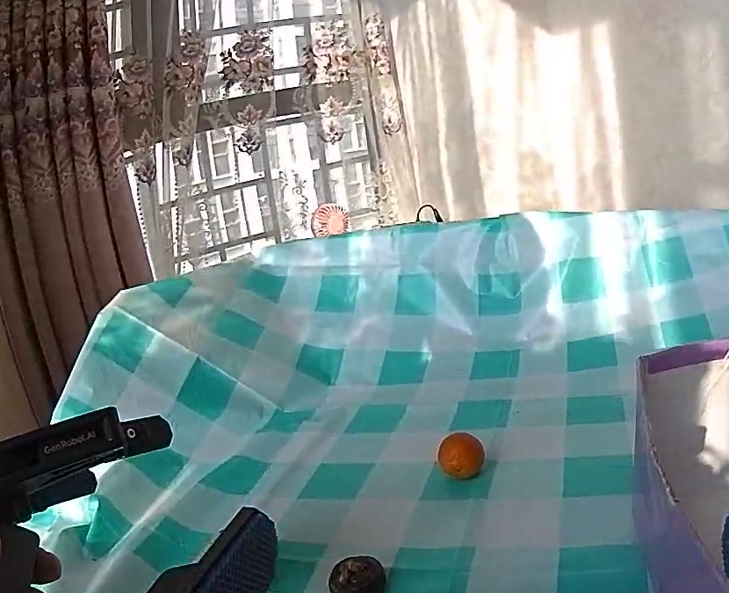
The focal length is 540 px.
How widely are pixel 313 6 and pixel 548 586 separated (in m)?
1.518

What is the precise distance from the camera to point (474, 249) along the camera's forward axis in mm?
695

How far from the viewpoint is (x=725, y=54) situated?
72.7cm

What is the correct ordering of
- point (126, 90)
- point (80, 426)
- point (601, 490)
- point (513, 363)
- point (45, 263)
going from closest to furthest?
point (80, 426) < point (601, 490) < point (513, 363) < point (45, 263) < point (126, 90)

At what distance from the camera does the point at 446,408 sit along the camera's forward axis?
1.805 feet

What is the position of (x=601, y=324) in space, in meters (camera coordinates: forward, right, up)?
(0.598, 0.279, -0.030)

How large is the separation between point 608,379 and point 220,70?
4.080 ft

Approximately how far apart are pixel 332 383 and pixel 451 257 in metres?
0.224

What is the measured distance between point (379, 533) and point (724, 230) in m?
0.532

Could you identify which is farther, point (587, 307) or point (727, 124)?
point (727, 124)

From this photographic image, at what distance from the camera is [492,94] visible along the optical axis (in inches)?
44.27

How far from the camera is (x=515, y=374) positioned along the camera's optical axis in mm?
587

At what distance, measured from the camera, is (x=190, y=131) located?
1278mm

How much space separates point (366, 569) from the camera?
0.313 meters

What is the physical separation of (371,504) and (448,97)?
1.026 meters

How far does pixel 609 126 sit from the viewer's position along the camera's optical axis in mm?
1047

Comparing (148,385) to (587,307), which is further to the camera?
(587,307)

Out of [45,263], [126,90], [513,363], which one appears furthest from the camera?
[126,90]

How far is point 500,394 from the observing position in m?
0.551

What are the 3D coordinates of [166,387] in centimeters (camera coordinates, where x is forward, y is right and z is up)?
(56.8, -22.3, -9.3)

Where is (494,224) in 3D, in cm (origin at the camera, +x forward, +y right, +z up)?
(68.6, 16.5, 9.5)

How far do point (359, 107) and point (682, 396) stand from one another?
1.331 metres
